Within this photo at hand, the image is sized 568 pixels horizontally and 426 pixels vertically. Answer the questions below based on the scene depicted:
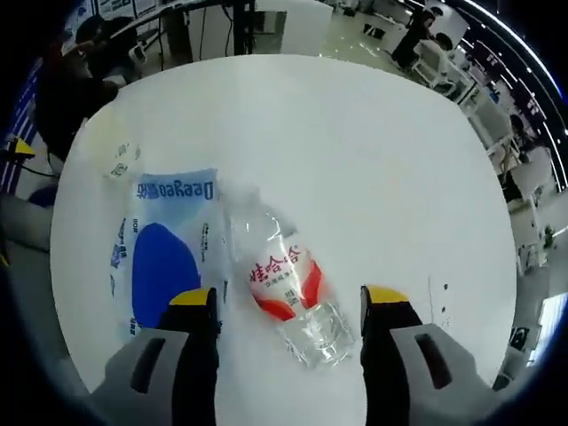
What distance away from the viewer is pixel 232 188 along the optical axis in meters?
0.174

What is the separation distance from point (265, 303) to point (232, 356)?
2.68 inches

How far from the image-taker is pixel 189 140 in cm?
18.7

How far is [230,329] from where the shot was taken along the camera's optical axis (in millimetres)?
130

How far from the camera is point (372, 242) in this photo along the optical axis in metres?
0.175

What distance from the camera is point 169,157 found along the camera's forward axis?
6.95 inches

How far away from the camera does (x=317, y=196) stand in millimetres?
183

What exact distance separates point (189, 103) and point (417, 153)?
1.148 ft

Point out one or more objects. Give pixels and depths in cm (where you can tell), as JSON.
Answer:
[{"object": "flat clear packet", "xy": [164, 253]}, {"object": "white table", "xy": [355, 160], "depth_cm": 20.6}, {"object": "paper cup", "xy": [122, 160]}, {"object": "clear plastic bottle", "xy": [286, 293]}]

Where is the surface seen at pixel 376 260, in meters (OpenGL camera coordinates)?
(0.091, -0.052, -0.169)

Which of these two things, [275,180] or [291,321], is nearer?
[291,321]

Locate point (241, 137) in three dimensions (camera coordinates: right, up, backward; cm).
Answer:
(-5.1, 8.1, -19.6)

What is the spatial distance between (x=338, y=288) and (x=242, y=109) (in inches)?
9.16

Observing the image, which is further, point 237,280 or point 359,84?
point 359,84

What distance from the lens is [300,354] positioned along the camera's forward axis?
0.424ft

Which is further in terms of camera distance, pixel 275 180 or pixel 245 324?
pixel 275 180

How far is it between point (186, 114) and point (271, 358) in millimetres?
294

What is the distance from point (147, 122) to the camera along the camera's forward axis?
19.1cm
